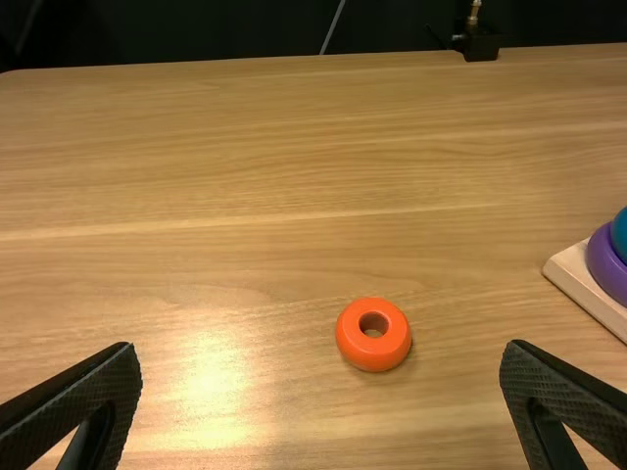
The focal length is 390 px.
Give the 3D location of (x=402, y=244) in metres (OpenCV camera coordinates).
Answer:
(0.064, 0.008, 0.286)

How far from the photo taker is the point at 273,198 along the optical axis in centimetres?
32.7

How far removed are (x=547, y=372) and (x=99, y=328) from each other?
0.25 metres

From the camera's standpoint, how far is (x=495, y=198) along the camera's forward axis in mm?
322

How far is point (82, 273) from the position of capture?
271mm

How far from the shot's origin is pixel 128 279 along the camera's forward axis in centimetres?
26.6

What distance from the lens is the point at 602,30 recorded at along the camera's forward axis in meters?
0.63

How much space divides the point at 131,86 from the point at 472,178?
0.43 m

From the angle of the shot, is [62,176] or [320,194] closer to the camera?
[320,194]

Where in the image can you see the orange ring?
[372, 334]

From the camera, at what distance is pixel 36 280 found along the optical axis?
10.49 inches

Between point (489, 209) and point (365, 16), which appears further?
point (365, 16)

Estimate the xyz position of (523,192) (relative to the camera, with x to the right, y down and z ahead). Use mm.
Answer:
(178, -35, 327)

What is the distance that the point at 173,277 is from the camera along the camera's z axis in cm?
26.6

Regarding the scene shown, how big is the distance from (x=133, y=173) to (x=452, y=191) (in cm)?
29.0

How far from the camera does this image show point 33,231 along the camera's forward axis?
303 millimetres

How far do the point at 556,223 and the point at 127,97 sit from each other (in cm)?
48.7

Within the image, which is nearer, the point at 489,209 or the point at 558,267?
the point at 558,267
